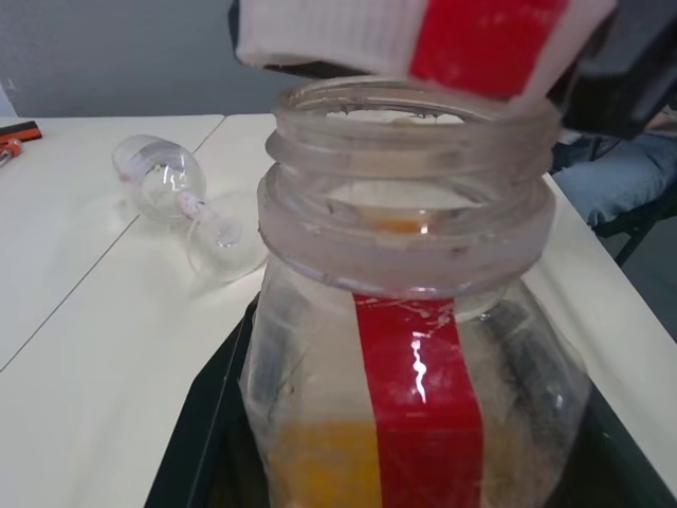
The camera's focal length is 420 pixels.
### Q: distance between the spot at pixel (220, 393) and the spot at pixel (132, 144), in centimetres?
Approximately 34.0 centimetres.

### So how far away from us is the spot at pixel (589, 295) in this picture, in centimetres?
About 28.7 centimetres from the camera.

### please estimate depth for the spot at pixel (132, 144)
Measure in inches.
Depth: 13.6 inches.

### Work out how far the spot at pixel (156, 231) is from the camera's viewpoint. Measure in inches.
About 13.9 inches from the camera.

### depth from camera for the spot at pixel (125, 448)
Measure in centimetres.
20.7 centimetres or so.

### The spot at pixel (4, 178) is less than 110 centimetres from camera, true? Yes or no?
yes

